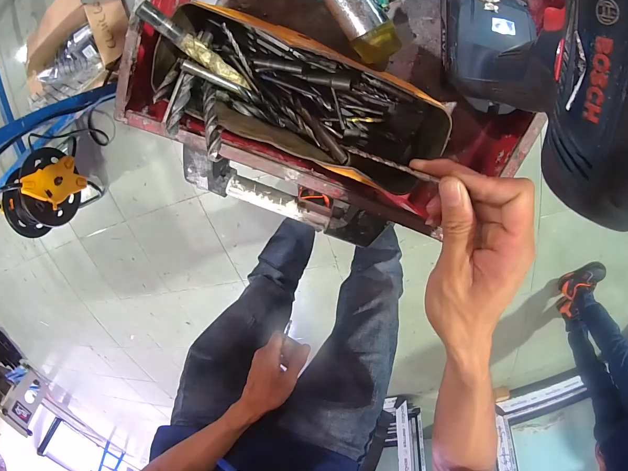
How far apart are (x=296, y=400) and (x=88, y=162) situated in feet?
3.848

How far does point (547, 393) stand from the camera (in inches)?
55.46

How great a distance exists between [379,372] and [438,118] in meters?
0.410

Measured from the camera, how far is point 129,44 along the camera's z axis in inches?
7.81

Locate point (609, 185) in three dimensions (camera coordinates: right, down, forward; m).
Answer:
(0.099, -0.016, 0.073)

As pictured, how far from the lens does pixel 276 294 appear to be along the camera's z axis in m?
0.686

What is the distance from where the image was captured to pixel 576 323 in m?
1.069

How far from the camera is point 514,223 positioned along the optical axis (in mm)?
160

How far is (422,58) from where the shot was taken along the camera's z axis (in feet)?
0.797

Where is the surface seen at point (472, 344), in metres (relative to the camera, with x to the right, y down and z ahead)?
(0.108, 0.076, 0.193)

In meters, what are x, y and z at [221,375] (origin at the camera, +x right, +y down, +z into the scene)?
(-0.150, 0.227, 0.471)

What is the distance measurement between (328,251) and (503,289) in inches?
39.27

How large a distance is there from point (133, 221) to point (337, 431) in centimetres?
112.0

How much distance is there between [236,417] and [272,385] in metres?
0.071

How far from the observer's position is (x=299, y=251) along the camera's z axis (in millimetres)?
829

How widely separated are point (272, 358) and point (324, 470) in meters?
0.197

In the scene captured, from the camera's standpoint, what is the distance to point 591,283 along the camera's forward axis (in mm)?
1003

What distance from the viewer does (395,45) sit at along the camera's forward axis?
216 millimetres
